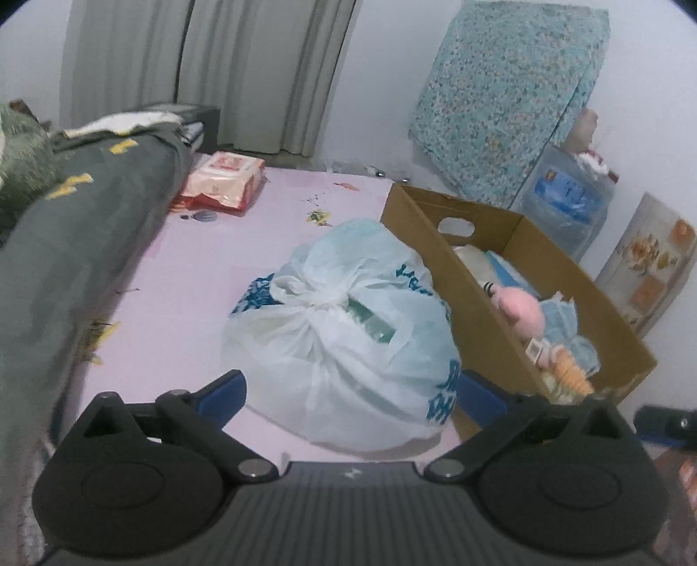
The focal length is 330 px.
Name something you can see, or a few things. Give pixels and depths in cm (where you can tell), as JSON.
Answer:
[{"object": "cardboard box", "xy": [500, 277]}, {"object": "bed", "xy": [174, 305], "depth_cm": 32.7}, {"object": "tied plastic bag", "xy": [348, 340], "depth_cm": 24.9}]

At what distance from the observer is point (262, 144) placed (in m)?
2.26

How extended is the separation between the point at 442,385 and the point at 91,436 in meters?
0.23

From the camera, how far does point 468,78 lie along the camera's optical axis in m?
1.43

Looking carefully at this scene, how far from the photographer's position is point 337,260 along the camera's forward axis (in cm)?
31.4

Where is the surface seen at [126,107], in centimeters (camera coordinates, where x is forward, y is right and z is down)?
(182.2, -181.9, -153.5)

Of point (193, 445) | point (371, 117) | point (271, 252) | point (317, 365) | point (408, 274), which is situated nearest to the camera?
point (193, 445)

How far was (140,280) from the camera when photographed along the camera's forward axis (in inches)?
13.16

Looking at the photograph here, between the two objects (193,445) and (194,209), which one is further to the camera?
(194,209)

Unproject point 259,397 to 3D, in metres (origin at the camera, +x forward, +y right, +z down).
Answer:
(0.261, -0.078, 0.085)

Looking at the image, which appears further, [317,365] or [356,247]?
[356,247]

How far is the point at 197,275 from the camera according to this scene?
37.6cm

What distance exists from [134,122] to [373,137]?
1.82 meters

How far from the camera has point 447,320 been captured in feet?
0.89

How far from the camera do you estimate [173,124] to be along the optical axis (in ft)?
1.82

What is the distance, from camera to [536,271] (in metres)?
0.51

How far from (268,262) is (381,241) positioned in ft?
0.60

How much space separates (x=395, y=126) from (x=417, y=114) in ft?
0.64
